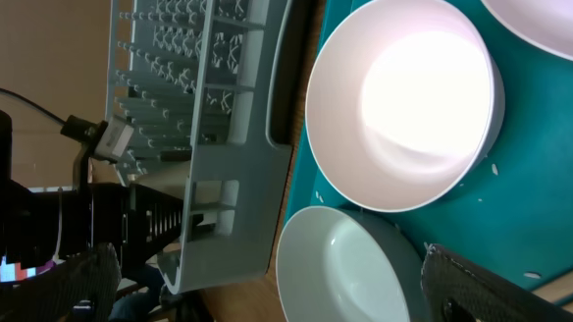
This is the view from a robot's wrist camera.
how much do we shift the wrist sideways to center the fingers on the teal tray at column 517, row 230
A: right 13 cm
B: left 13 cm
A
What forward advance puts the fingertips level with the teal tray?
A: 6 cm
B: 3 cm
C: 2 cm
A
